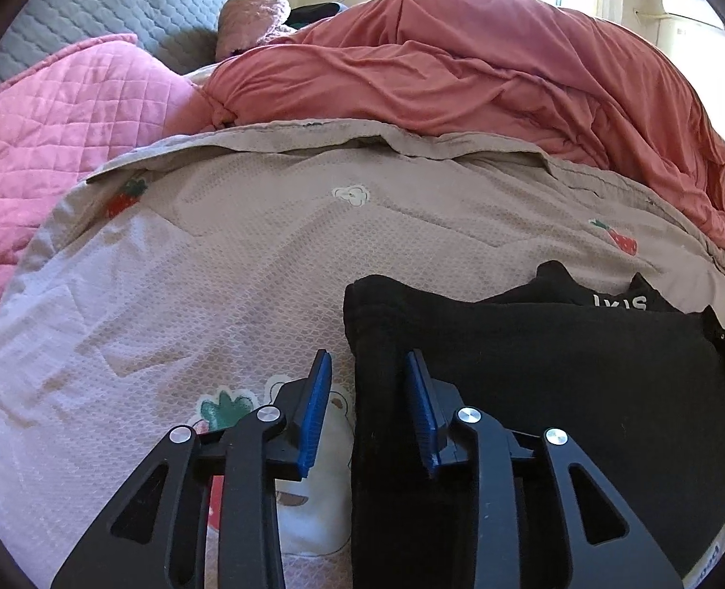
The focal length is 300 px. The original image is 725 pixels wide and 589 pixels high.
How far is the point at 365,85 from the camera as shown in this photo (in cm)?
32.1

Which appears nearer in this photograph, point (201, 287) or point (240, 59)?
point (201, 287)

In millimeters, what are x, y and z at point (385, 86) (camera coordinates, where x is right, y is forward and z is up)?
(30, 320, 276)

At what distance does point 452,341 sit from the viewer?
0.12 m

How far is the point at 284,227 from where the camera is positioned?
216 mm

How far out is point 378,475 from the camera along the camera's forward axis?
0.311 feet

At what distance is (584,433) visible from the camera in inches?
3.57

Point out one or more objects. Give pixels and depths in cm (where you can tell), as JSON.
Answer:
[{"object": "rumpled coral duvet", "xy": [463, 69], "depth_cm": 32.7}, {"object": "beige bedspread", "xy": [185, 289], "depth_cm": 17.2}, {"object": "black garment", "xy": [535, 366], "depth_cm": 11.3}, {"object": "pink quilted cover", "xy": [65, 126]}]

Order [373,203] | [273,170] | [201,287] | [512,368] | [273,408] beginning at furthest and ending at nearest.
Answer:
[273,170], [373,203], [201,287], [512,368], [273,408]

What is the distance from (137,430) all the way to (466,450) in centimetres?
15.5

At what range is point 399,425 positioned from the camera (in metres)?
0.10

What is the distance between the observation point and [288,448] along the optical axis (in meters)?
0.07

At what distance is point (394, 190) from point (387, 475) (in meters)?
0.24

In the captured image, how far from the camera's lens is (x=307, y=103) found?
34.2cm

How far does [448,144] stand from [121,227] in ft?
1.27

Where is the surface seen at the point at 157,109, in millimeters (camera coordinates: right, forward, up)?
(-331, 317, 294)

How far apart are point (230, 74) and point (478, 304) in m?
0.56
